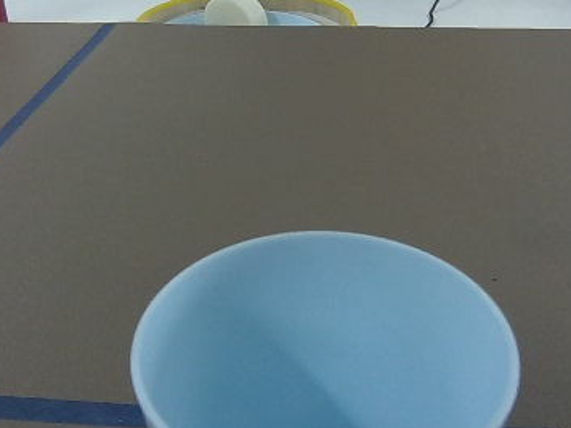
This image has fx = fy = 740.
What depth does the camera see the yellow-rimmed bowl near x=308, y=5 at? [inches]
30.8
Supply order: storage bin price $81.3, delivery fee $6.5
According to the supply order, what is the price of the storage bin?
The storage bin is priced at $81.3.
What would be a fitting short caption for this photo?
Light blue bowl on a taped board
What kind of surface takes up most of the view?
A flat brown-grey tabletop or board
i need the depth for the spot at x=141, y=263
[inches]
12.7
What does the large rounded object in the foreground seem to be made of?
Smooth plastic, by the look of it
